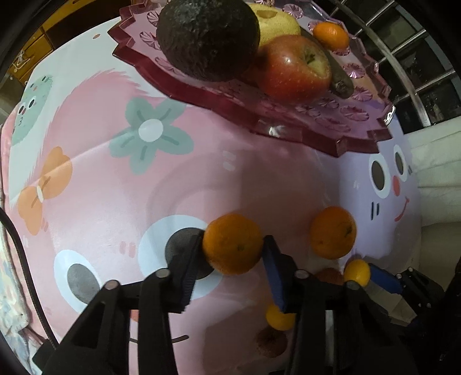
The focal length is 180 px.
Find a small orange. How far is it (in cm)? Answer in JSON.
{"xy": [232, 238], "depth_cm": 10.4}
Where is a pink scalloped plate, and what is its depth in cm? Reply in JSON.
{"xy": [333, 125], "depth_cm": 10.2}
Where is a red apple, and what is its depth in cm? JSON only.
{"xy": [292, 68], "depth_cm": 9.1}
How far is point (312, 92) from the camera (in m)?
0.102
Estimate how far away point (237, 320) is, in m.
0.128
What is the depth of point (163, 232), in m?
0.124
